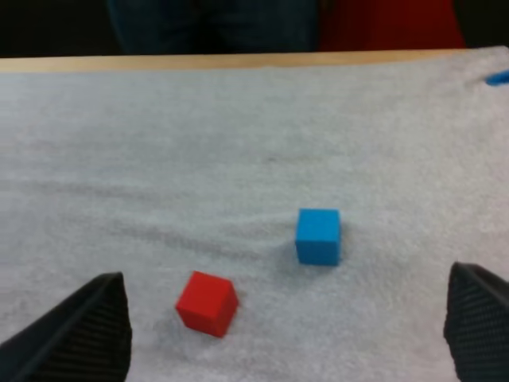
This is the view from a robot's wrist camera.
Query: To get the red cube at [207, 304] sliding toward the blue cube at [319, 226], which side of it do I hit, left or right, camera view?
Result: left
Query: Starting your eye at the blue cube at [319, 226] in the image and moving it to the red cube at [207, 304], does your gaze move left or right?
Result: left
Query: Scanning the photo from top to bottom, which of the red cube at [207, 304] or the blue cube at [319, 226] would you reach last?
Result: the red cube
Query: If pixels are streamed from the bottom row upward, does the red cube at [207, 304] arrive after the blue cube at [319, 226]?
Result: no
